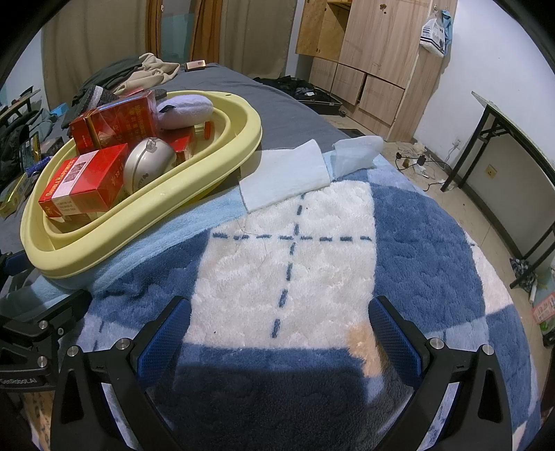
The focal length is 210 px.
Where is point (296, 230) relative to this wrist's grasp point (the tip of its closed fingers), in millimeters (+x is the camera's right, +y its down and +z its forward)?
(14, -42, 2)

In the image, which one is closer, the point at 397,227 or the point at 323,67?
the point at 397,227

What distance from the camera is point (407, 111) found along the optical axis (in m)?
1.162

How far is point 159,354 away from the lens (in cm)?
6.6

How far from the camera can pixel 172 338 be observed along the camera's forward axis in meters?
0.079

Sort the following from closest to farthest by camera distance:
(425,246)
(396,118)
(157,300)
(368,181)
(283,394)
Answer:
(283,394) → (157,300) → (425,246) → (368,181) → (396,118)

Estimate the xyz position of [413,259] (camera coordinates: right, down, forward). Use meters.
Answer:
(0.093, 0.014, 0.119)

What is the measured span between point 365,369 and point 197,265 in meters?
0.102

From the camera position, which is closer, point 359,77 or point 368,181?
point 368,181

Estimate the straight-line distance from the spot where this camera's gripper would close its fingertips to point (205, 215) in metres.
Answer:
0.067

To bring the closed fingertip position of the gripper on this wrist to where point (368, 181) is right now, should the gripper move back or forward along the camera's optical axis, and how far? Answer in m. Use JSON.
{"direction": "forward", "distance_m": 0.036}

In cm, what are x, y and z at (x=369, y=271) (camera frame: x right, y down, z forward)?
(5.6, 1.9, 11.5)

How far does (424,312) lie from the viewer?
0.318ft

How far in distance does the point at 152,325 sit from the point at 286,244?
83mm

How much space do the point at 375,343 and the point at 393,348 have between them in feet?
0.057

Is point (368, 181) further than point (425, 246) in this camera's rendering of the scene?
Yes

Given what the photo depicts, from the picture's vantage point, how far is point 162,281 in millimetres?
106

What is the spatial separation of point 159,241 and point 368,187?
0.158 m

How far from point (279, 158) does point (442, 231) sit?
0.153 m

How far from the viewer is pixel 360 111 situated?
138.3cm

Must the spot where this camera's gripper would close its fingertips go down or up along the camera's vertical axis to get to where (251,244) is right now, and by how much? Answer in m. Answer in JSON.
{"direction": "up", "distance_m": 0.034}

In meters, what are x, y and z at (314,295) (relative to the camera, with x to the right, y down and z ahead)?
(0.022, 0.029, 0.106)

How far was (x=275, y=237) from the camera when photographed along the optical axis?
0.417 ft

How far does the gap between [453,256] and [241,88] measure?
374 millimetres

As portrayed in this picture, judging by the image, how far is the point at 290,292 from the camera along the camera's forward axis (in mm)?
107

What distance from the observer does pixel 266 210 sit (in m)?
0.141

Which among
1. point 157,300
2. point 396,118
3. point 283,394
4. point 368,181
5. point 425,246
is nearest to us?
point 283,394
